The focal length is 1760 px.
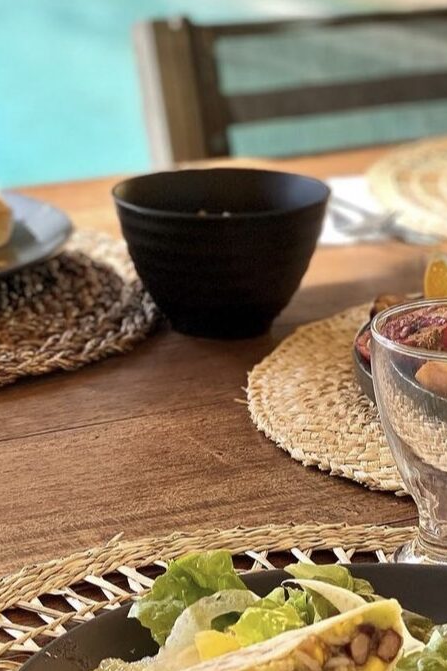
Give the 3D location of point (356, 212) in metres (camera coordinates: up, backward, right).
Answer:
(0.12, -1.65, 0.12)

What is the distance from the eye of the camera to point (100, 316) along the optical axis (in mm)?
1322

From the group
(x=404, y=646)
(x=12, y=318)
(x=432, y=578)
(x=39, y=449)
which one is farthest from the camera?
(x=12, y=318)

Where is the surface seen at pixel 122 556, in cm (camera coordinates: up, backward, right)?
(-11, -89, -5)

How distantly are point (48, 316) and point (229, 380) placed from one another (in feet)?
0.59

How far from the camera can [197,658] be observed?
0.65m

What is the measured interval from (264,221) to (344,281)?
0.21 meters

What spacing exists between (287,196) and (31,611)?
0.59m

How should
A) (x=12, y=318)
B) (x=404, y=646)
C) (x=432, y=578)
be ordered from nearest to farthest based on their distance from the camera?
(x=404, y=646)
(x=432, y=578)
(x=12, y=318)

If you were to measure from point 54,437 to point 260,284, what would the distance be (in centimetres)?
23

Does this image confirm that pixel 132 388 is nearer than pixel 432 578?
No

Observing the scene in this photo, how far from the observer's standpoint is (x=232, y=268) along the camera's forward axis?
125 centimetres

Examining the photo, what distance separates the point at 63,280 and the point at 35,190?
15.7 inches

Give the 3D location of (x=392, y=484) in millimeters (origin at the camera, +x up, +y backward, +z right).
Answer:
(-84, -999, 95)

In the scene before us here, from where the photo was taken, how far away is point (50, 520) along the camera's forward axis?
0.97 metres

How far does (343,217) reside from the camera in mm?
1629

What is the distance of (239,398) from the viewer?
3.85 ft

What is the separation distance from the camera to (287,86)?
2180mm

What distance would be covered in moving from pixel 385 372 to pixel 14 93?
6.88m

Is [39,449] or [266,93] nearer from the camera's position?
[39,449]

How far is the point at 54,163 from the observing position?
683 centimetres

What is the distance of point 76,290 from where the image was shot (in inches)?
54.5

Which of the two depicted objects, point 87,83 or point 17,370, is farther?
point 87,83
